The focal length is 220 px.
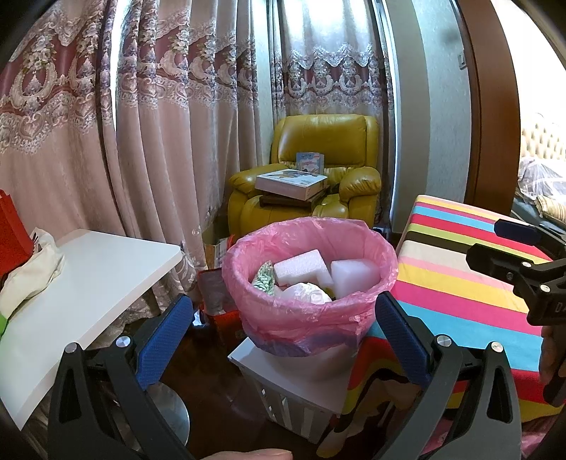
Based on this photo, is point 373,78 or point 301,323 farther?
point 373,78

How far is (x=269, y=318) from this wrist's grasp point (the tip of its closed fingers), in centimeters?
11.3

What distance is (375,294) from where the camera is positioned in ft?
0.732

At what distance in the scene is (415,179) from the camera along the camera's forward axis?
1.407m

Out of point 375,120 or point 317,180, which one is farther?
point 375,120

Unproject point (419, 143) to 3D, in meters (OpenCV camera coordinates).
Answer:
(0.970, -0.664, 1.272)

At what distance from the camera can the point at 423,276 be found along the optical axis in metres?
0.288

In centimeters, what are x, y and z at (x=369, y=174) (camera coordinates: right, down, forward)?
(44.7, -31.9, 107.5)

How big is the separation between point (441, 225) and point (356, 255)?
10.14 inches

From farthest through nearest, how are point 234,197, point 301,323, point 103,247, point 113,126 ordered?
point 234,197 > point 113,126 > point 103,247 > point 301,323

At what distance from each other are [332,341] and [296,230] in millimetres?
221

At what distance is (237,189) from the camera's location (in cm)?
126.4

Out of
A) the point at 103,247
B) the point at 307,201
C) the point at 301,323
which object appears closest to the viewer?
the point at 301,323

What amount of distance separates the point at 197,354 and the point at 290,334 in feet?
3.004

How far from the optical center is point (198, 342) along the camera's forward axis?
0.938 metres

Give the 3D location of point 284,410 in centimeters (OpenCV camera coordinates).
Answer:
(-0.3, 42.4, 39.8)

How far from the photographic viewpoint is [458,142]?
73.9 cm

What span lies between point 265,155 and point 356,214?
1.018 metres

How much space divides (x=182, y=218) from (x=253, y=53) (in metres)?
1.276

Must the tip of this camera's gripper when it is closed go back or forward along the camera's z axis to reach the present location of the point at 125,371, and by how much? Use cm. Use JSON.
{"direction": "back", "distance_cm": 8.4}

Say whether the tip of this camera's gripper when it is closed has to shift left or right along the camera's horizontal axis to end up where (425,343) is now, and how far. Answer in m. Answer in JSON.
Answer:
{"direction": "right", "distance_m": 0.054}

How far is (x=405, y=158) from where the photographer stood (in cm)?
138.1

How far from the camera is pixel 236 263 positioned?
1.028 ft

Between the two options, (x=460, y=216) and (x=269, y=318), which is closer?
(x=269, y=318)

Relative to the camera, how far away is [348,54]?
130.4 cm

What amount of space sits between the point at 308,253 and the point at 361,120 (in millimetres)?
1432

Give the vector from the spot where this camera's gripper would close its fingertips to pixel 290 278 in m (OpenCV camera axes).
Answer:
(0.009, 0.039, 0.231)
